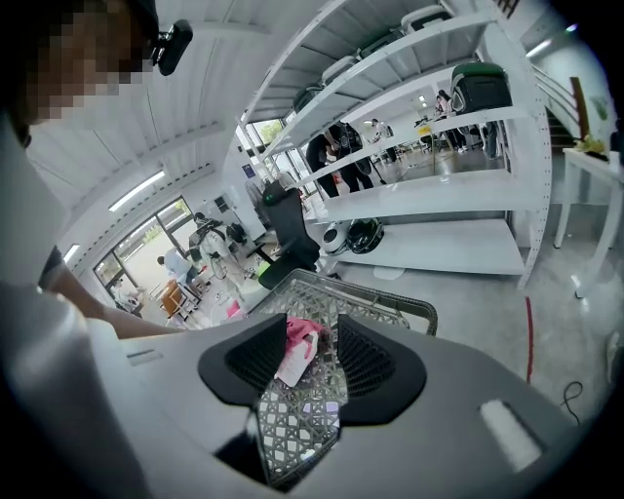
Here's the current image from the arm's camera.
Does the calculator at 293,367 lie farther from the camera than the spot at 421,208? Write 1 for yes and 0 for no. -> 0
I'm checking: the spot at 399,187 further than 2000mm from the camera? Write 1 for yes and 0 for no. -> 0
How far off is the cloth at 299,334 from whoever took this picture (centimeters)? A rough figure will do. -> 34cm
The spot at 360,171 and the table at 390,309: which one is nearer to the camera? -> the table at 390,309
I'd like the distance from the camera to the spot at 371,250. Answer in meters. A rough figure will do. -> 1.32m
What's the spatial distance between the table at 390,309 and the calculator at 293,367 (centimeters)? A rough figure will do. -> 29cm
